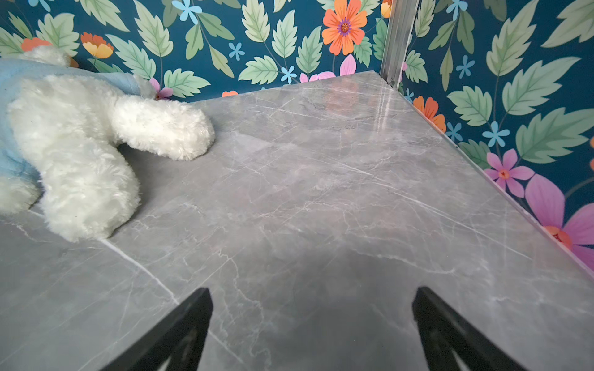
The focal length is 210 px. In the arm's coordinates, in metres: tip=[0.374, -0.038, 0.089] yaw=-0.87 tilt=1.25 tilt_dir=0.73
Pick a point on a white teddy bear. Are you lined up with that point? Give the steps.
White teddy bear: at (80, 144)
Spot straight below the gripper: (315, 339)
Error right in the image ≈ -0.222 m
Error up in the image ≈ 0.132 m
Image right, in the arm's axes = (cos(yaw), sin(yaw)) = (cos(-0.87), sin(-0.87)) = (0.645, -0.764)
Image up, in the arm's axes = (-sin(yaw), cos(yaw)) = (0.764, 0.645)
Move = error right · image right + error up · image up = -0.222 · (0.645, -0.764) + 0.132 · (0.764, 0.645) = (-0.042, 0.255) m
New position = tip + move = (0.374, -0.038) + (-0.042, 0.255) = (0.332, 0.217) m
Distance to move = √((-0.042)² + 0.255²) = 0.258 m
Lined up (within 0.02 m)? 0.258 ≥ 0.02, so no
